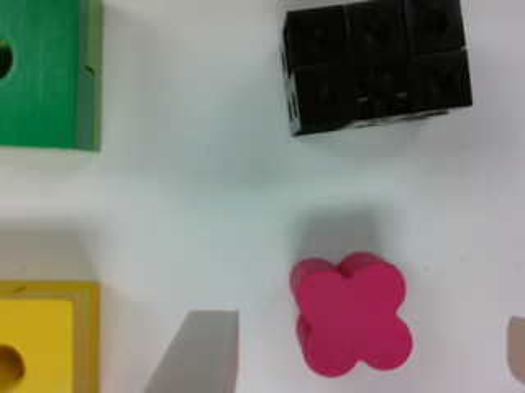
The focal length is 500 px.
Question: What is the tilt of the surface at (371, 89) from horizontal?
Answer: 5 degrees

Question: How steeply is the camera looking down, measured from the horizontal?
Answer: 87 degrees

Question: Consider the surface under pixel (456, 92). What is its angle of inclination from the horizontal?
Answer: 2 degrees

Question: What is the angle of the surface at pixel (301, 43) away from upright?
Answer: 86 degrees

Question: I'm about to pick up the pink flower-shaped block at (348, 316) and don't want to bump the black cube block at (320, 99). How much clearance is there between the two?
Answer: 4.8 cm

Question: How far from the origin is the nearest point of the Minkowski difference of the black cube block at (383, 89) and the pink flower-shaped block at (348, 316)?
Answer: 5.1 cm

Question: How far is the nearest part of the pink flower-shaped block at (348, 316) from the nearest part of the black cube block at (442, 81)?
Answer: 5.3 cm

